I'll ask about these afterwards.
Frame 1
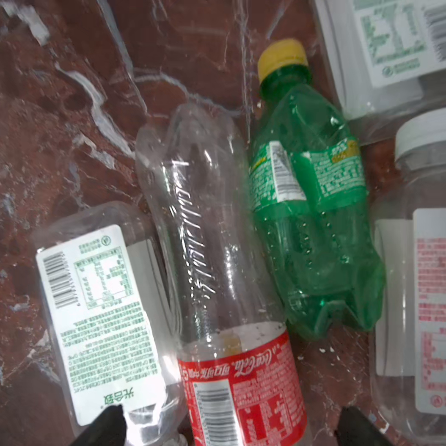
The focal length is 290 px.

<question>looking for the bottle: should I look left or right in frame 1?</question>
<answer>right</answer>
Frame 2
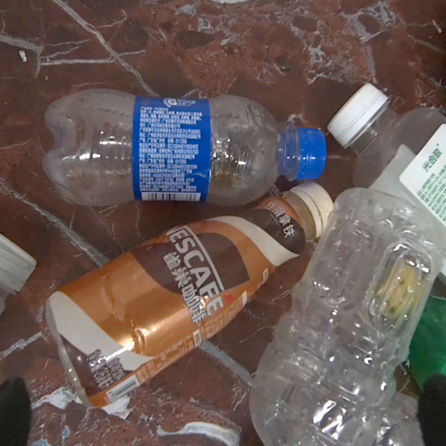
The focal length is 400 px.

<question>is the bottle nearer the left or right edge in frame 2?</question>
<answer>left</answer>
